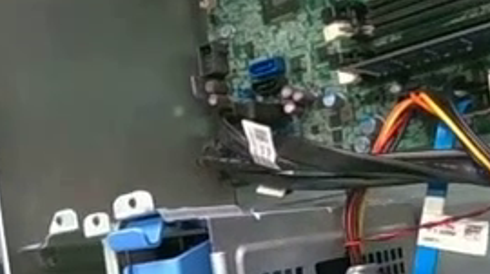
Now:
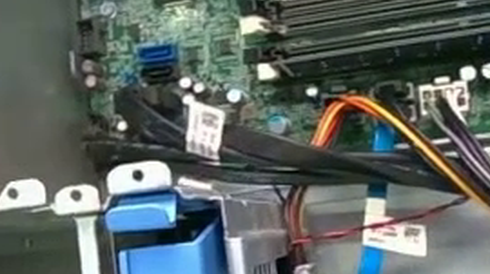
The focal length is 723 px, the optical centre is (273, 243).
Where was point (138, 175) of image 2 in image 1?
[133, 202]
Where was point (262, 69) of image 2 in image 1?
[340, 75]
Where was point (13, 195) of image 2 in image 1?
[59, 222]
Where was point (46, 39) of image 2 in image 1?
[164, 70]
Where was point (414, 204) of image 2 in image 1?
[476, 199]
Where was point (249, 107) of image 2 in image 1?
[346, 109]
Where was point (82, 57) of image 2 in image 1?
[205, 78]
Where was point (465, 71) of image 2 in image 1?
out of view
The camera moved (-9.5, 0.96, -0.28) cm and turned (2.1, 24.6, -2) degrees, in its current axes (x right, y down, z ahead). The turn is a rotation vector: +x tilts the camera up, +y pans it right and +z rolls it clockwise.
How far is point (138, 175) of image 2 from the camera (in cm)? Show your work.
Match in image 1: (133, 202)
Lens distortion: small
With the camera's turn undone = (133, 202) rotated by (-2.1, -24.6, 2) degrees = (-242, 211)
Parallax in x = -242 - 138 = -380 px
Pixels from centre = -242 - 273 = -515 px
Depth = (focal length · move right - pixels from centre · move ahead) / parallax = (723 · (-9.5) - (-515) · (-0.28)) / (-380) = (-6868.5 - 144.2) / (-380) = -7012.7 / (-380) = 18.5 cm
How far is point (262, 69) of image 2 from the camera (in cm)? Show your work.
Match in image 1: (340, 75)
Lens distortion: small
With the camera's turn undone = (340, 75) rotated by (-2.1, -24.6, 2) degrees = (26, 92)
Parallax in x = 26 - 262 = -236 px
Pixels from centre = 26 - 273 = -247 px
Depth = (focal length · move right - pixels from centre · move ahead) / parallax = (723 · (-9.5) - (-247) · (-0.28)) / (-236) = (-6868.5 - 69.16) / (-236) = -6937.66 / (-236) = 29.4 cm
